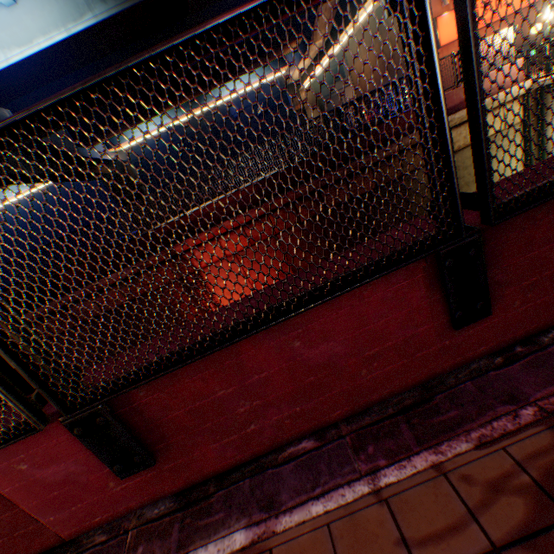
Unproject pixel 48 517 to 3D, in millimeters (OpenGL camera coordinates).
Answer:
(-1577, -1655, -1908)

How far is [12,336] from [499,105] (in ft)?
7.81

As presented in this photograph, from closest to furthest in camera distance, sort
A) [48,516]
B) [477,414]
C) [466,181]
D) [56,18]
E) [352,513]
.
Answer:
[352,513] < [477,414] < [48,516] < [56,18] < [466,181]

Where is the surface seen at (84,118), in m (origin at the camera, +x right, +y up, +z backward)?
(-0.70, 0.57, -1.00)

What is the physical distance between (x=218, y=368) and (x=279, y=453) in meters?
0.81

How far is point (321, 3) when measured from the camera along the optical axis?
3.22 ft

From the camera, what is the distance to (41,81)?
11.0 m

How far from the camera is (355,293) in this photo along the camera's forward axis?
1.62 m

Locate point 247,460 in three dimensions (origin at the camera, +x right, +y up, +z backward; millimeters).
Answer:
(-214, -1310, -1981)

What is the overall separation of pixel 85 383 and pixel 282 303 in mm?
1269

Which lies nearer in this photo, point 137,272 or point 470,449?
point 470,449

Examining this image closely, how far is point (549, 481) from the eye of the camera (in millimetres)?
1312

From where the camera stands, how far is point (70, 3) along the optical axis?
9.07 m

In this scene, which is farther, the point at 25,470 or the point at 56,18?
the point at 56,18

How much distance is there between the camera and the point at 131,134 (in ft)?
80.8

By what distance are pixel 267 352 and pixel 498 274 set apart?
1.50m

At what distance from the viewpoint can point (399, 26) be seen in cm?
121

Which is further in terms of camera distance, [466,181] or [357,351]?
[466,181]

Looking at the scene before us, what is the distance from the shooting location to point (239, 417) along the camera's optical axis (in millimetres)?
1833

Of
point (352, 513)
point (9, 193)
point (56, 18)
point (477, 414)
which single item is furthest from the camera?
point (9, 193)

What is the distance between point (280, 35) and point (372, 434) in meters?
24.9

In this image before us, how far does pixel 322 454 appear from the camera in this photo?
5.94ft

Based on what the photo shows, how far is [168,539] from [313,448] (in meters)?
1.07
